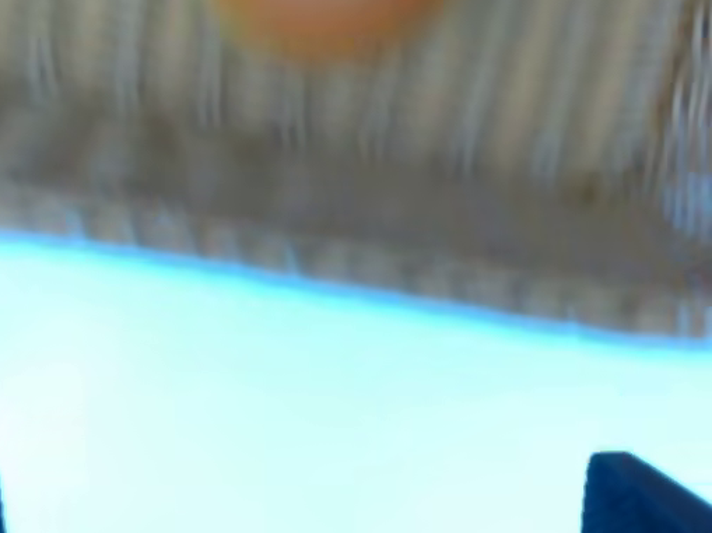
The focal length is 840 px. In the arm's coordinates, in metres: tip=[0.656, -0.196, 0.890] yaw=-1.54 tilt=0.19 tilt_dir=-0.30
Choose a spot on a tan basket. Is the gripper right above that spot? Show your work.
Tan basket: at (511, 164)
Going straight down, the gripper lands at: (245, 284)
Gap right in the picture ≈ 0.077 m
Gap up in the picture ≈ 0.039 m
Picture right, in the arm's axes = (cos(yaw), sin(yaw)) = (cos(-1.54), sin(-1.54)) = (0.031, -1.000)
Picture up, in the arm's axes = (-sin(yaw), cos(yaw)) = (1.000, 0.031)
Move = gap right × picture right + gap up × picture up = 0.077 × (0.031, -1.000) + 0.039 × (1.000, 0.031) = (0.041, -0.076) m
Target = tip + move = (0.656, -0.196) + (0.041, -0.076) = (0.697, -0.272) m
Distance to move = √(0.041² + (-0.076)²) = 0.086 m
Lined up (within 0.02 m)? 0.086 ≥ 0.02, so no
